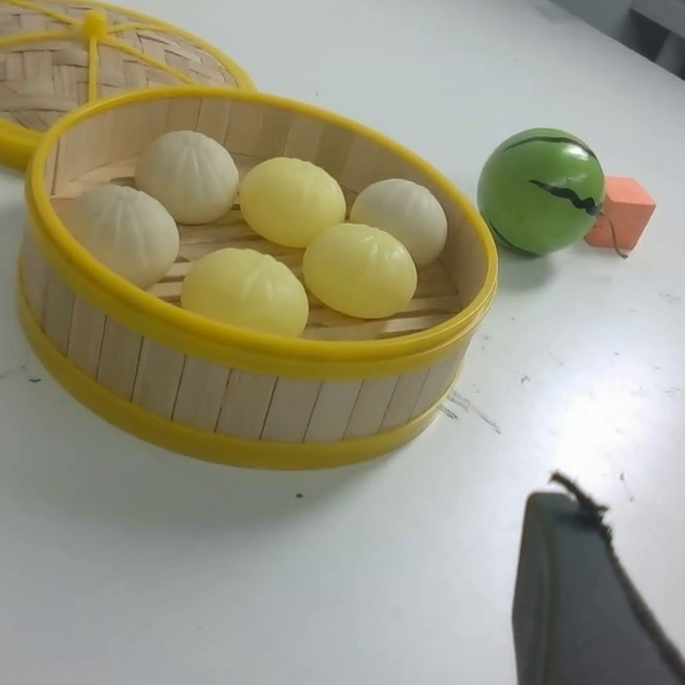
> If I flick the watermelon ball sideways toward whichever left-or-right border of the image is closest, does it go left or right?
Right.
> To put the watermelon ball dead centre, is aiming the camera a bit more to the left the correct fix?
No.
